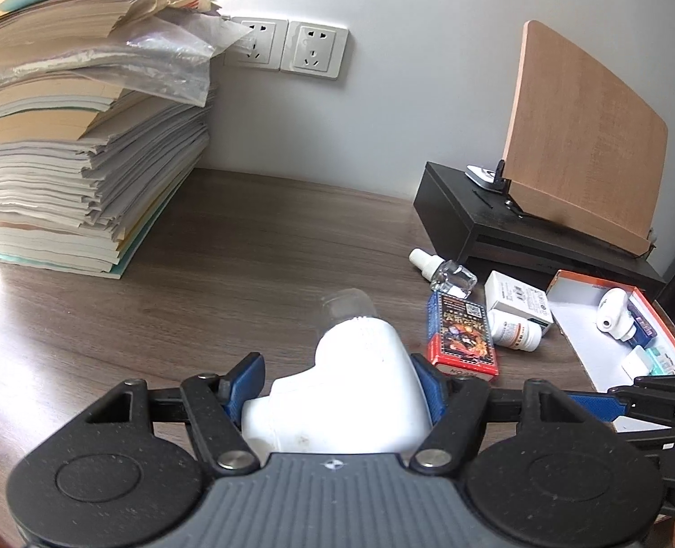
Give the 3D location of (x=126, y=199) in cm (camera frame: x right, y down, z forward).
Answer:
(-18.5, -6.6, 24.8)

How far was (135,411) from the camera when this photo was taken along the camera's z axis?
71 millimetres

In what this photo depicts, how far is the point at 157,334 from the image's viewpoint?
22.9cm

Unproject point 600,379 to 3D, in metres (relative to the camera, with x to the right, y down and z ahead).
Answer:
(0.299, 0.117, 0.280)

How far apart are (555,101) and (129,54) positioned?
1.539 feet

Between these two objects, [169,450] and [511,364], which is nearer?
[169,450]

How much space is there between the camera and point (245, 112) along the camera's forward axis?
447 mm

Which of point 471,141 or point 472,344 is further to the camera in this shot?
point 471,141

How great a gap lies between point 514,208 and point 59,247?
0.51 meters

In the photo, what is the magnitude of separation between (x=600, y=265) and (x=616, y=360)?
0.452 ft

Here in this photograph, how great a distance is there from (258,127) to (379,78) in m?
0.19

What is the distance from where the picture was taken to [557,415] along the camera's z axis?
7.4 centimetres

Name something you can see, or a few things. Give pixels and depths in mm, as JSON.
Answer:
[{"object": "orange-rimmed tray", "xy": [576, 287], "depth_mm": 370}]

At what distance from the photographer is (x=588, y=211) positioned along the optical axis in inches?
15.14

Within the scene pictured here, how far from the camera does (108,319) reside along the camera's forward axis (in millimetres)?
225

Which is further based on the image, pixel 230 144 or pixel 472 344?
pixel 230 144

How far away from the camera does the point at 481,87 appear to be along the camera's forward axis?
0.43 m

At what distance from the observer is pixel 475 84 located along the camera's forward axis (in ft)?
1.40
